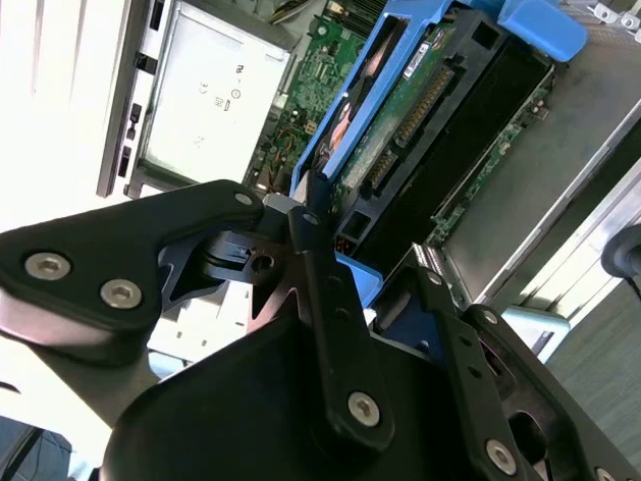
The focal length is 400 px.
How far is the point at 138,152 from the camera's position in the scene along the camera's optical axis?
0.300m

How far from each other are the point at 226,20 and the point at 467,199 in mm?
329

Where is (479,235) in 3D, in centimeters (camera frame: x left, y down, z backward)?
(-16.7, -0.5, -42.1)

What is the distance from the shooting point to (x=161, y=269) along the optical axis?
3.58 inches

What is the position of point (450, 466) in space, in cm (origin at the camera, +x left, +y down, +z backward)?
(-2.3, 4.0, -7.1)

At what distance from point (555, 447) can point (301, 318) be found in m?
0.064

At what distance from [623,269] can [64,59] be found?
0.720 metres

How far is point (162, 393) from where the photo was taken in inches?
2.41

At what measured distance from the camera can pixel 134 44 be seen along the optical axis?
0.258 meters

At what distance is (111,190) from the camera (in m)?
0.314

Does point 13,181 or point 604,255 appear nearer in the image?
point 13,181

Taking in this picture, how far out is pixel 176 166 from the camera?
31.5 cm

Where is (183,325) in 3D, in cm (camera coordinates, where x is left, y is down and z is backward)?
(20.8, 12.9, -61.2)

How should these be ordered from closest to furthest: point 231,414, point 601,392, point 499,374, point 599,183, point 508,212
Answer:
point 231,414
point 499,374
point 599,183
point 508,212
point 601,392

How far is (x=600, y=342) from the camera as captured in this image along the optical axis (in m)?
1.757

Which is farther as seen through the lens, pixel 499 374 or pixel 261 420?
pixel 499 374

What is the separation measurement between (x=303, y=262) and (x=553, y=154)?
13.66 inches

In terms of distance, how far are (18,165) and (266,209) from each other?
0.516m

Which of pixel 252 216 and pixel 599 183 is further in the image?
pixel 599 183

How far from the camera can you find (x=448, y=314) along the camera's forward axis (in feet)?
0.354

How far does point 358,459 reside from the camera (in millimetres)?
63

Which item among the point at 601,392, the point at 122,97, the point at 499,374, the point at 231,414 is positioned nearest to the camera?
the point at 231,414

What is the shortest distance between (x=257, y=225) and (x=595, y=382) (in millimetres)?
2311
